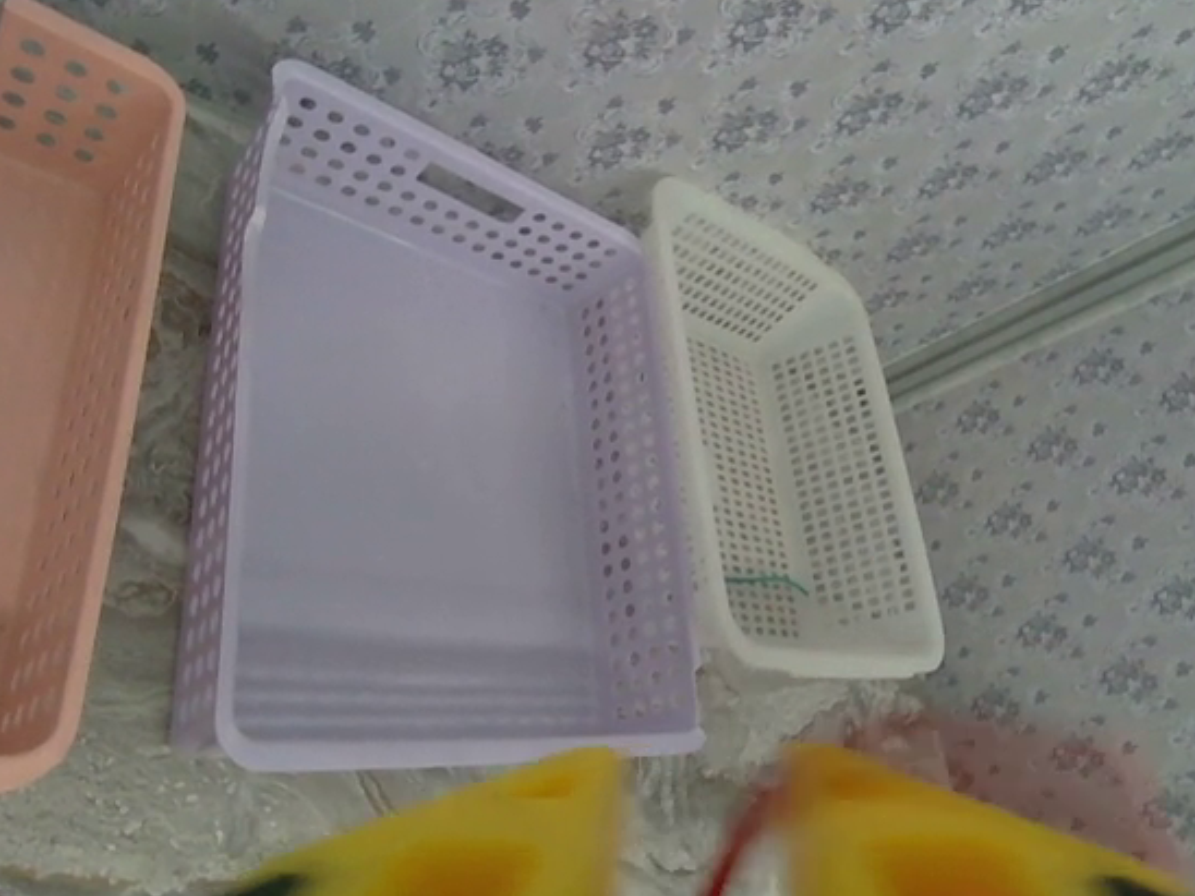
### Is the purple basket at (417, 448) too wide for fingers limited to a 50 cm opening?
no

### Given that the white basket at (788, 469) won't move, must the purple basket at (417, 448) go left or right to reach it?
right

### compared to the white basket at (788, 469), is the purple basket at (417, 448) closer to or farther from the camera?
closer

